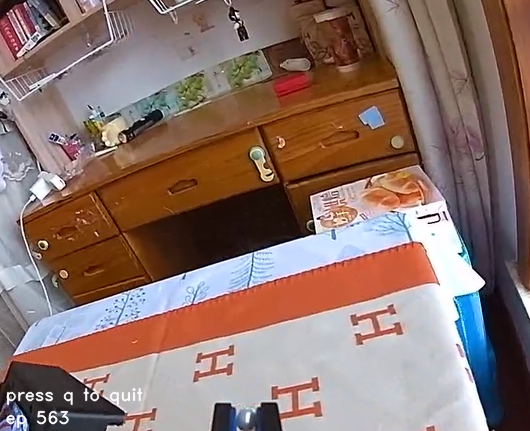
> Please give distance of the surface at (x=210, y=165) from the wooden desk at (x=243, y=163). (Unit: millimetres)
Approx. 82 mm
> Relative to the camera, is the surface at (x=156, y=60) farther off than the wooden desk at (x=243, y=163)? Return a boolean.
True
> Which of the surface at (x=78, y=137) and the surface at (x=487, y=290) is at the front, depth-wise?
The surface at (x=487, y=290)
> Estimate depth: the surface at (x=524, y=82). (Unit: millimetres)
Approx. 590 mm
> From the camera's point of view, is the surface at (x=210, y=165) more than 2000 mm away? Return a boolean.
False
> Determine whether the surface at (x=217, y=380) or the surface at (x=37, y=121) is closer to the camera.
The surface at (x=217, y=380)
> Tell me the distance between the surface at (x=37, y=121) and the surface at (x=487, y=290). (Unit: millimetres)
Approx. 1575 mm
